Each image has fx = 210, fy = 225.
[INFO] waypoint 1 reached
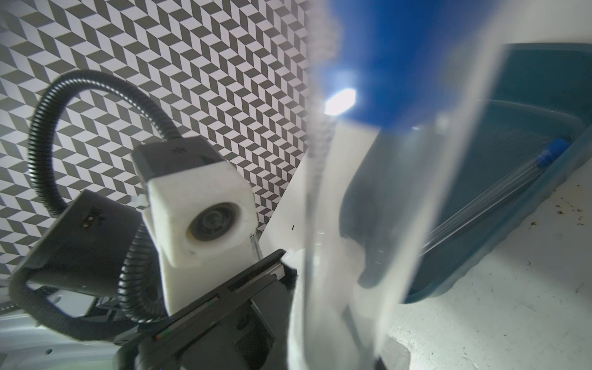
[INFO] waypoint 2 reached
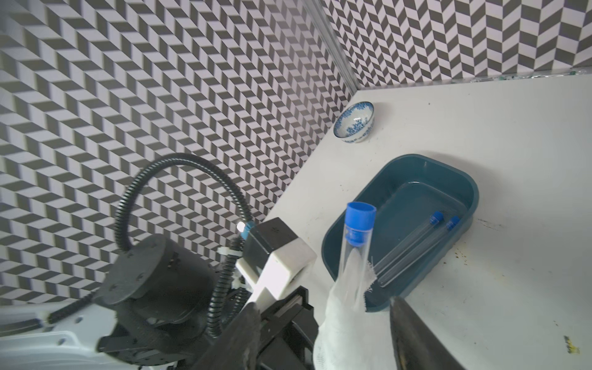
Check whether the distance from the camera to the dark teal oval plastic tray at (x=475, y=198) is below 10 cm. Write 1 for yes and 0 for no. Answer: 0
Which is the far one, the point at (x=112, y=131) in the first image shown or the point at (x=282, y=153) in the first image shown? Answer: The point at (x=282, y=153) in the first image shown.
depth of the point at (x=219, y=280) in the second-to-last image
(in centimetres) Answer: 11.7 cm.
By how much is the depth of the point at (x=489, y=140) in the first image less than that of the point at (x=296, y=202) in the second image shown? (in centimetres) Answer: 35.3 cm.
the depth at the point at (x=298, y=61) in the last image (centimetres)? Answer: 61.2 cm.
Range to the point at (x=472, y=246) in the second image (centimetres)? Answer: 30.2 cm.
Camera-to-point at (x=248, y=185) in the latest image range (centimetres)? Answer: 63.4 cm.
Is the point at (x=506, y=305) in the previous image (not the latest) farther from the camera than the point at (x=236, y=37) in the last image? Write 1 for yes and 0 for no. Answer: 0
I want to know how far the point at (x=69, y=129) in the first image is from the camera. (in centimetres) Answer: 40.3 cm.
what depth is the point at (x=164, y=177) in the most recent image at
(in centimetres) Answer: 51.1 cm.
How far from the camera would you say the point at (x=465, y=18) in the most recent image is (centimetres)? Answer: 39.2 cm.
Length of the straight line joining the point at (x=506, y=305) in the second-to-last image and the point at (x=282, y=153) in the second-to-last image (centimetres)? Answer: 52.4 cm.
